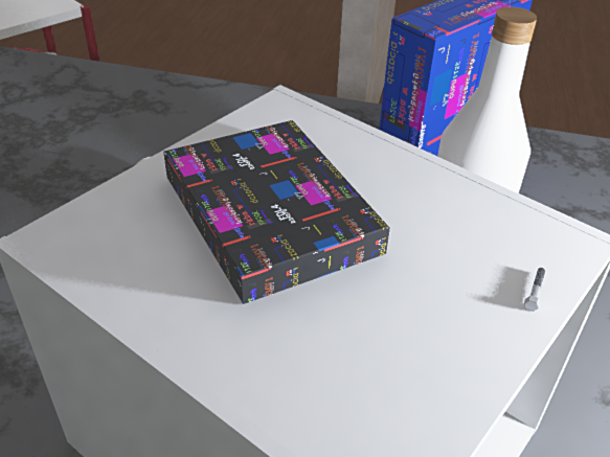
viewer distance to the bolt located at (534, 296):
0.386 m.
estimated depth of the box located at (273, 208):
0.413 m.
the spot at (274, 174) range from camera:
0.440 m.
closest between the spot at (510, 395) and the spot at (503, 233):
The spot at (510, 395).
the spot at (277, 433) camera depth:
0.323 m.
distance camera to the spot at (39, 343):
0.466 m.
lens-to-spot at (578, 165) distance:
0.879 m.
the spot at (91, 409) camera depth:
0.466 m.
